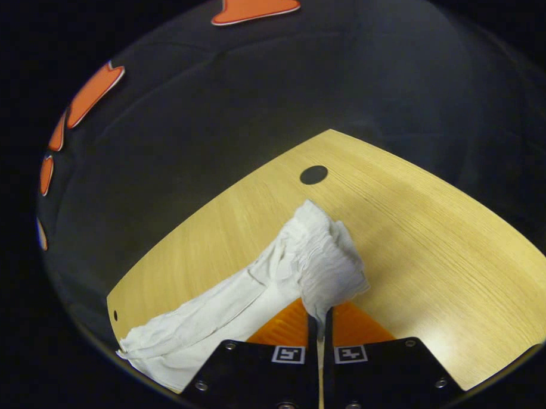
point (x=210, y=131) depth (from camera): 32.4 centimetres
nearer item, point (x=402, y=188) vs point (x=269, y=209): point (x=402, y=188)
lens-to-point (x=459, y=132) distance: 28.1 centimetres
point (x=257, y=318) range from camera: 19.1 centimetres
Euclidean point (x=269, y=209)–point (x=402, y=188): 24.2 centimetres
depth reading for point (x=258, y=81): 27.9 centimetres
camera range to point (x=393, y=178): 28.6 centimetres
